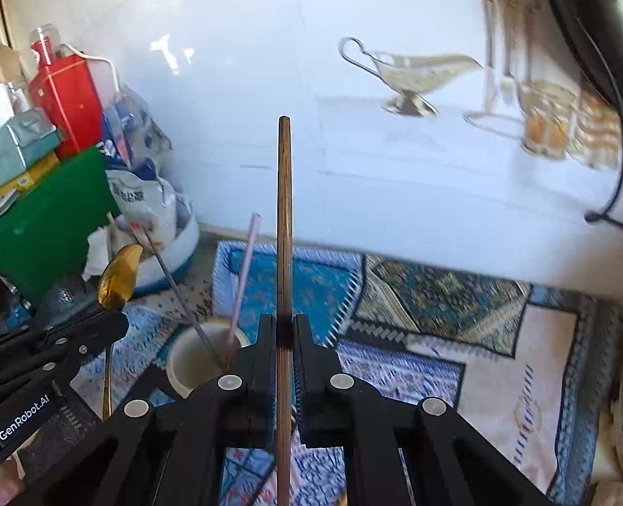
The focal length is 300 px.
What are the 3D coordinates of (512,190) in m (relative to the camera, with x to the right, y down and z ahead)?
(0.211, -0.063, 0.254)

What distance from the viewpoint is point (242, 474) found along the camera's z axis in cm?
25.0

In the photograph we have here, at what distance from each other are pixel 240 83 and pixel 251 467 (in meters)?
0.432

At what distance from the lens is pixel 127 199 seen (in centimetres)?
34.7

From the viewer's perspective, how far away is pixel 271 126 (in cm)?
32.7

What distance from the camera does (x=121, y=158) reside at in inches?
11.55

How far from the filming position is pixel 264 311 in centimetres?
41.4

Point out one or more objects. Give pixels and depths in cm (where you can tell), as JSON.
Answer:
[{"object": "cream cup", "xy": [191, 361], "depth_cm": 28.6}, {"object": "spoon", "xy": [120, 277], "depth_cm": 16.1}, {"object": "pink straw", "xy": [243, 279]}, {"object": "patterned blue cloth", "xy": [432, 318], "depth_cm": 37.4}, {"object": "brown wooden chopstick", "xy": [283, 222]}]

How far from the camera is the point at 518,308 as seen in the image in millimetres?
322

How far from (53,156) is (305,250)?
516 millimetres

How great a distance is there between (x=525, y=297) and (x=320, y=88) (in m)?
0.352

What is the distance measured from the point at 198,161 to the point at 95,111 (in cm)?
25.0

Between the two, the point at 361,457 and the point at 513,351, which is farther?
the point at 513,351

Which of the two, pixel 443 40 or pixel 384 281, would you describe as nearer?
pixel 443 40

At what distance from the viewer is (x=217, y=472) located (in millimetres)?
50

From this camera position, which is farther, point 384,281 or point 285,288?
point 384,281

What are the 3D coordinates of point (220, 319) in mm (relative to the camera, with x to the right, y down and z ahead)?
(-95, 71, 299)

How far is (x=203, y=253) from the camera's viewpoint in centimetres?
49.9
